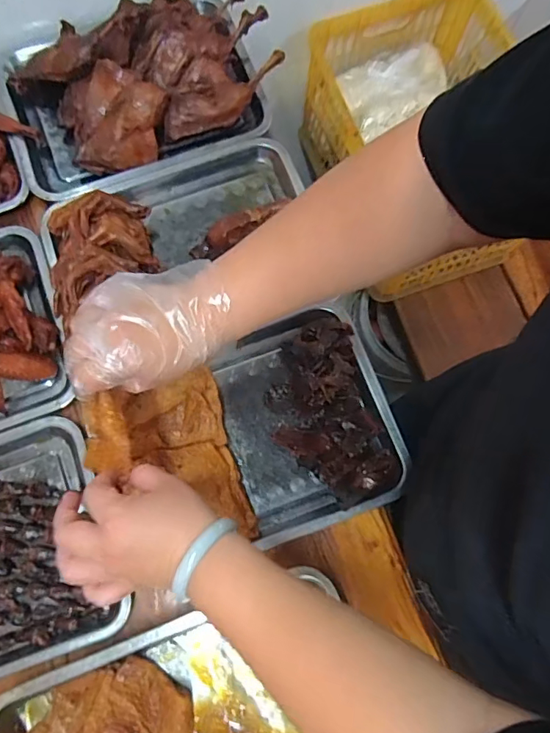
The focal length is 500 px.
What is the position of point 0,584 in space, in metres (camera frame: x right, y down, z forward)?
(-0.317, 0.251, 0.531)

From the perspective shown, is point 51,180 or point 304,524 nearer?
point 304,524

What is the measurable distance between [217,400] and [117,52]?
49.8 centimetres

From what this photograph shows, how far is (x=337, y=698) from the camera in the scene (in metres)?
0.291

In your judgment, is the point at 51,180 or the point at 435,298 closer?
the point at 51,180

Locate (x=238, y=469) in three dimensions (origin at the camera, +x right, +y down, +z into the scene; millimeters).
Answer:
(-45, 123, 574)

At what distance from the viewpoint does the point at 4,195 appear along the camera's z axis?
66.1cm

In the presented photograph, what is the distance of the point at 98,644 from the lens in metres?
0.519

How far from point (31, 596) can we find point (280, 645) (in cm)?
36.6

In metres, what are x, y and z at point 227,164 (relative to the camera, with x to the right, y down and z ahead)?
(-0.070, -0.278, 0.705)

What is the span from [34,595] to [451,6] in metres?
1.169

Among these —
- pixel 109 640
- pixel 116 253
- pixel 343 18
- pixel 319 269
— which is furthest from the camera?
pixel 343 18

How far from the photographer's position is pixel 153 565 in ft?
1.164

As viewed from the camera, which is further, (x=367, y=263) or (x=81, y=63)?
(x=81, y=63)

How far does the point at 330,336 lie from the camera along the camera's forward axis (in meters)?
0.619

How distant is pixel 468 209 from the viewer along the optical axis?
1.146ft

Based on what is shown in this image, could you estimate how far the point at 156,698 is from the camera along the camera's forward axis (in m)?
0.514

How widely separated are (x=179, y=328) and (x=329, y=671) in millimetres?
260

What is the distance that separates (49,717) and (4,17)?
2.984 ft

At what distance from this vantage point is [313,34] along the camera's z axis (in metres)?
0.864

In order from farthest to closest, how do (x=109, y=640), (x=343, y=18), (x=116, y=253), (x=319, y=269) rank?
(x=343, y=18), (x=116, y=253), (x=109, y=640), (x=319, y=269)

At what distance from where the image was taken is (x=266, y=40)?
1033mm

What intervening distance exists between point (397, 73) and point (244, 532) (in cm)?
90.5
